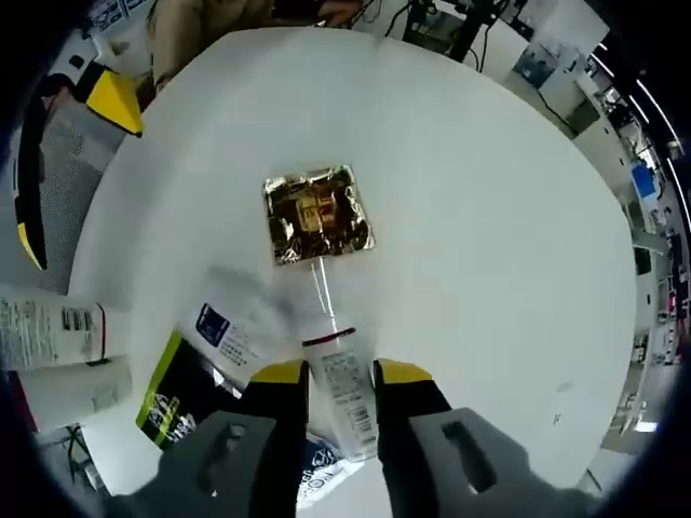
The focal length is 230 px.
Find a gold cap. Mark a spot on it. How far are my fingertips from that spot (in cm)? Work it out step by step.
Where the fingertips would meet: pixel (362, 351), depth ≈ 12.8 cm
Gold cap: pixel (317, 214), depth ≈ 14.3 cm
Forward = object depth - fingertip depth = 14.3 - 12.8 = 1.5 cm
Right of the fingertips ≈ -2.8 cm
Down from the fingertips ≈ -8.4 cm
Total distance = sqrt(forward^2 + right^2 + down^2) = sqrt(1.5^2 + (-2.8)^2 + (-8.4)^2) = 9.0 cm
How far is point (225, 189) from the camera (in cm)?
14.2
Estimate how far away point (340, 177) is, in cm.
15.1
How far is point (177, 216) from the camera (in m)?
0.135
